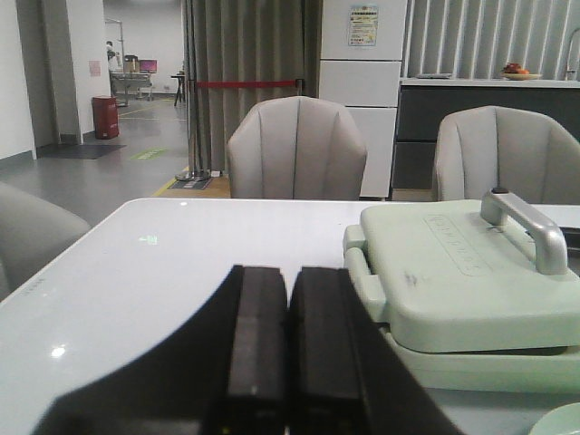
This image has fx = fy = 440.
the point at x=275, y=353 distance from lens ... 0.081 m
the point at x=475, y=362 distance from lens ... 0.348 m
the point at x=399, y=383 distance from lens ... 0.074 m
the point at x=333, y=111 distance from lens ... 1.606 m
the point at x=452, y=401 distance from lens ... 0.381 m
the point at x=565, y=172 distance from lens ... 1.300 m
